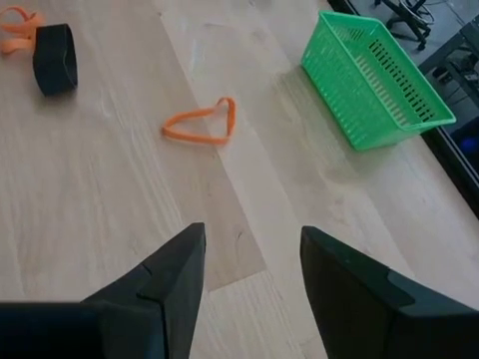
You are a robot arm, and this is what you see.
Query: Is 'go right' good advice for getting the gripper to the orange strip at (x=185, y=116), judging by the camera view?
Result: no
Query: If this photo were flipped horizontally, would the orange strip at (x=185, y=116) appear on the left or right side of the gripper?
Result: right
